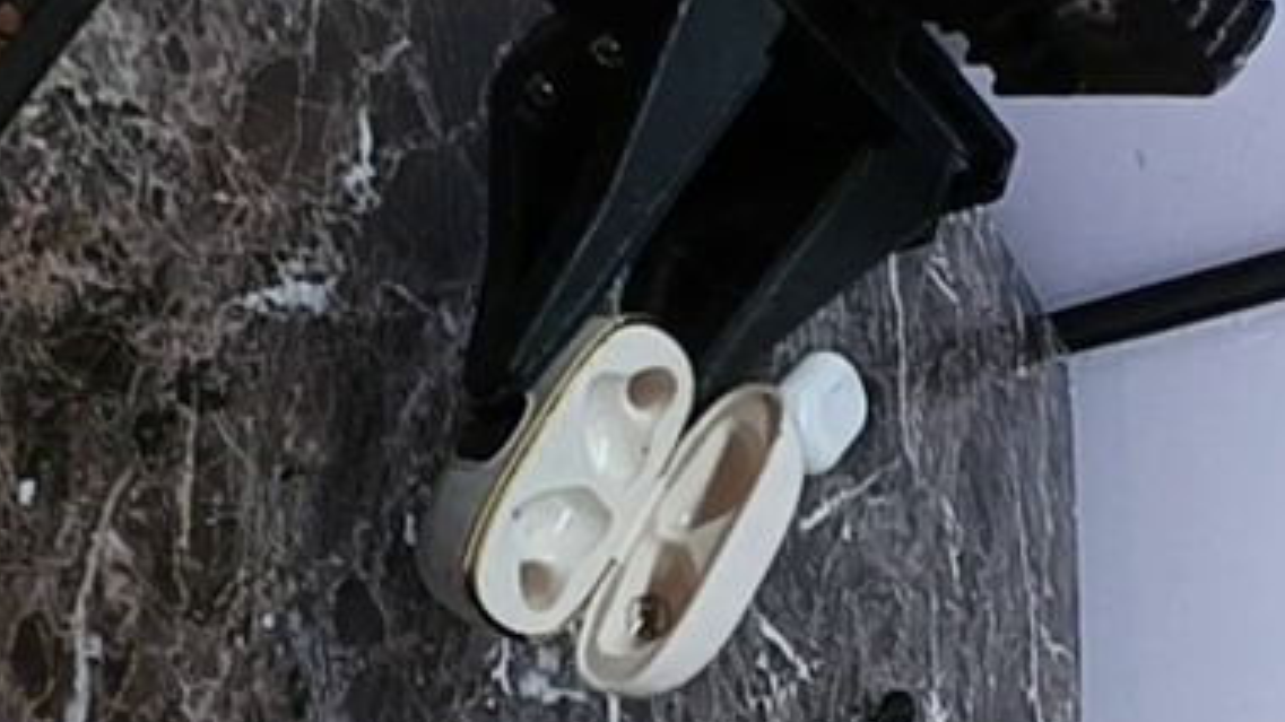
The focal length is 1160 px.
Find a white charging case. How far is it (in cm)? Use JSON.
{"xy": [628, 520], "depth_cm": 17.6}
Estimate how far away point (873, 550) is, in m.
0.516
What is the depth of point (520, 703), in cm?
30.6
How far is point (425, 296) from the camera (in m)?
0.309
